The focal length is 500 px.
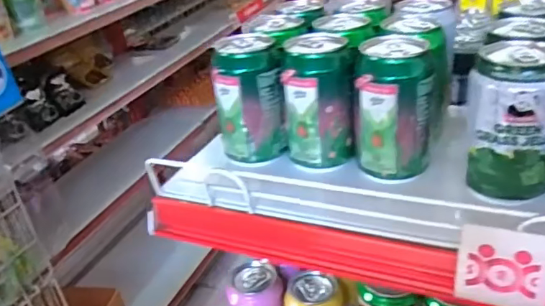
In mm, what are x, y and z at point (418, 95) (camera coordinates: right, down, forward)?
(115, -45, 396)

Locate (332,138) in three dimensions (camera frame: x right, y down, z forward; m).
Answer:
(0.053, -0.012, 0.444)

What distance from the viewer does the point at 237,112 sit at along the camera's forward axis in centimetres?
45.2

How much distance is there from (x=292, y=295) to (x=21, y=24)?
1.068 meters

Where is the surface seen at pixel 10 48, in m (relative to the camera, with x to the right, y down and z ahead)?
(-0.636, -0.254, 1.218)

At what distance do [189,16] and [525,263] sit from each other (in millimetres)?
2192

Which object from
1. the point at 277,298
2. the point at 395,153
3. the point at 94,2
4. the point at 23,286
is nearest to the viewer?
the point at 395,153

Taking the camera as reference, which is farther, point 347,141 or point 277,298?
point 277,298

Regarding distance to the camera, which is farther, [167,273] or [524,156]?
[167,273]

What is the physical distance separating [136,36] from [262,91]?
5.354 ft

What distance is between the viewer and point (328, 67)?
0.425 metres

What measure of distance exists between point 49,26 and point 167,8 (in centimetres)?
87.5

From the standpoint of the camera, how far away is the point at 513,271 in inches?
13.13

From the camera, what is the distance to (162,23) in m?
2.131

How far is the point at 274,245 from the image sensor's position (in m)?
0.430

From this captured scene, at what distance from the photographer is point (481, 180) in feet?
1.271

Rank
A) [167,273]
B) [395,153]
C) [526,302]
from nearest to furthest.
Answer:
[526,302]
[395,153]
[167,273]

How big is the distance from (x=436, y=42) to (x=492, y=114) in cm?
10.7

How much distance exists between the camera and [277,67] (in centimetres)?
44.1

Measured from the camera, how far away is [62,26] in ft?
4.462

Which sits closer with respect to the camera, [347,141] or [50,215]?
[347,141]

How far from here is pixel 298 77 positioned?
1.389 feet

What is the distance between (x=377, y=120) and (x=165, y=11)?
1.896 meters
